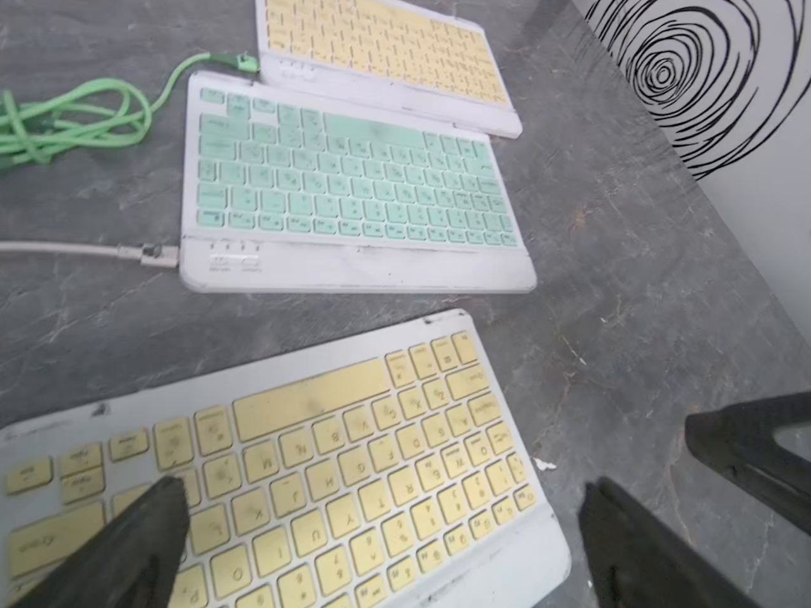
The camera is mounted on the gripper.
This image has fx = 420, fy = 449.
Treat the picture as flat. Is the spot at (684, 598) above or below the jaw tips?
Below.
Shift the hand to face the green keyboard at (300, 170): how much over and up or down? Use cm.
5.7 centimeters left / 0.7 centimeters up.
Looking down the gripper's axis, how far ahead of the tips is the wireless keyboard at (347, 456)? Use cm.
8.4 centimeters.
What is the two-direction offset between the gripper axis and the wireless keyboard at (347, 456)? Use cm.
2.0 centimeters left / 9.3 centimeters down.
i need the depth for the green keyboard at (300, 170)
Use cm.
28.0 centimeters.
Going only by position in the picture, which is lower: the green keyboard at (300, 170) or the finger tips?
The finger tips.
